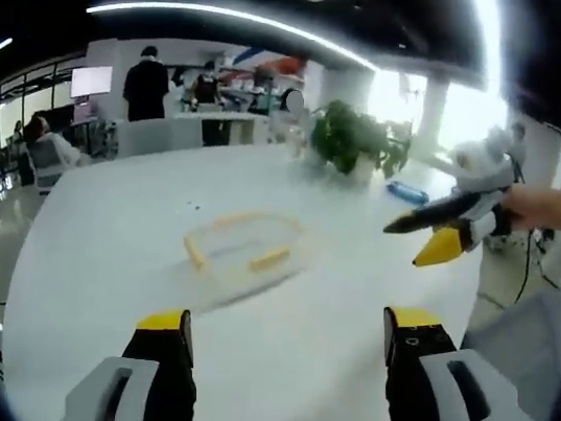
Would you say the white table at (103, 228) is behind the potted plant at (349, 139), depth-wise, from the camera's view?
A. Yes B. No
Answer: B
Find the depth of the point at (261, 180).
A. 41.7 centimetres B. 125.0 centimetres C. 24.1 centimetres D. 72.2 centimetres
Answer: D
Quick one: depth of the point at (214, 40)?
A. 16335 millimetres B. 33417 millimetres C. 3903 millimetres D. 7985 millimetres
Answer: C
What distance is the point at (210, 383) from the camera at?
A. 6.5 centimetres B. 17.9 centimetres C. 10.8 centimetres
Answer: B
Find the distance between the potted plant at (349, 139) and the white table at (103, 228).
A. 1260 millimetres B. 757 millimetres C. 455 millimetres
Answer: B
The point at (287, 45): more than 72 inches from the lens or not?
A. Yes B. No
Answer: A
